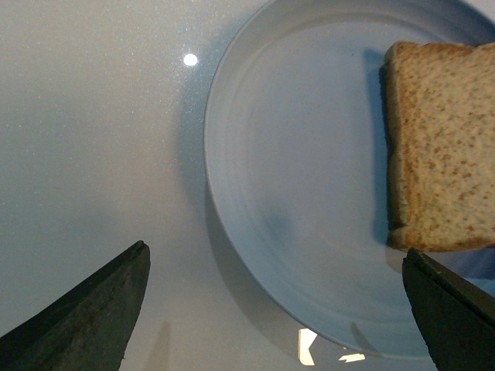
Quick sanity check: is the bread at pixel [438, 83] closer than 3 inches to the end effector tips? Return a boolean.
False
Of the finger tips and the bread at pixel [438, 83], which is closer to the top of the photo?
The bread at pixel [438, 83].
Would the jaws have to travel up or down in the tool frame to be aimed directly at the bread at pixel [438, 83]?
Up.
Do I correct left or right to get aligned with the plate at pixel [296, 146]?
Right.
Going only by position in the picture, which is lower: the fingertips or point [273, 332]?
Point [273, 332].
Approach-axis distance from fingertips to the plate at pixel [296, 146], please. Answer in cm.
8 centimeters.
